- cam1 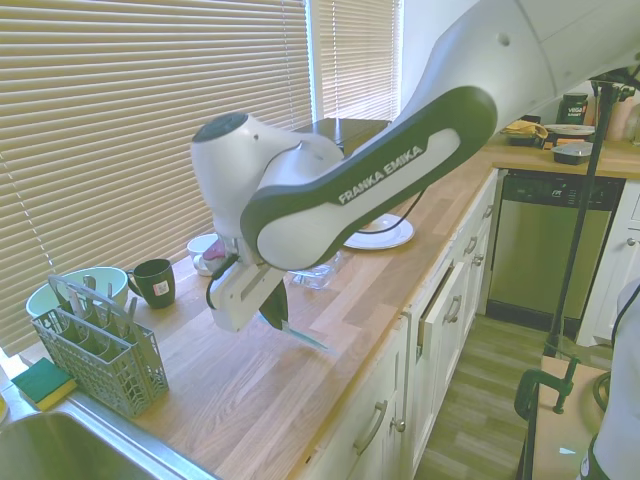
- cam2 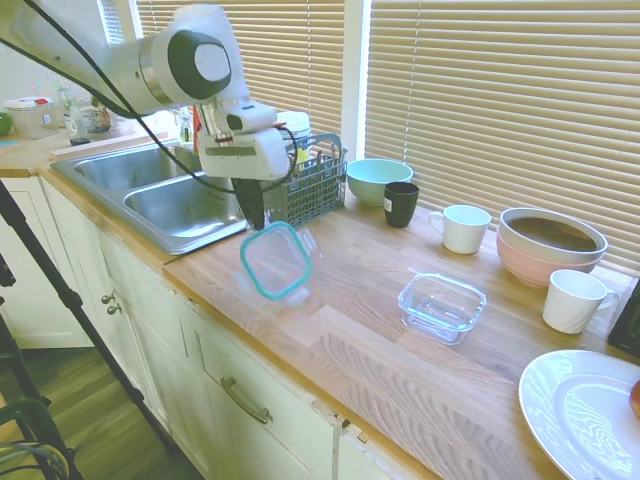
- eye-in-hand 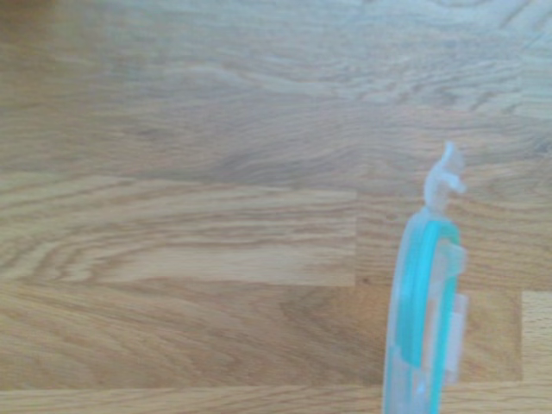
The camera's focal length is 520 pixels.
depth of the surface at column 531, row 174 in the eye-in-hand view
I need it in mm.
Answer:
304
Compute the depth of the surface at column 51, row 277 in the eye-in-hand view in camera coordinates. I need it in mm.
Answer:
248
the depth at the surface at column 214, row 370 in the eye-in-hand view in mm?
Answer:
262
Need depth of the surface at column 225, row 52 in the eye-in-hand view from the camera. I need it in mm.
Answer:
268
